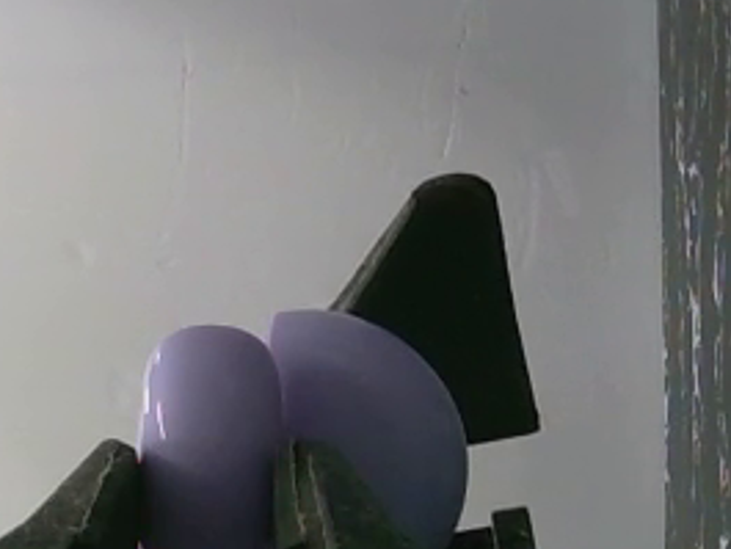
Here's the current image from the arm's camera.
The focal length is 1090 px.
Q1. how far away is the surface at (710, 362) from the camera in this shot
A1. 24.0 in.

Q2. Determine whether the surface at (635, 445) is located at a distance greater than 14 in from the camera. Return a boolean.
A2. True

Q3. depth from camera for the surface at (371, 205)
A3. 30.7 in.

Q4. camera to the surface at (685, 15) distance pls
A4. 25.3 in.

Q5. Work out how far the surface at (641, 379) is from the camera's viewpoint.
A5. 30.4 in.

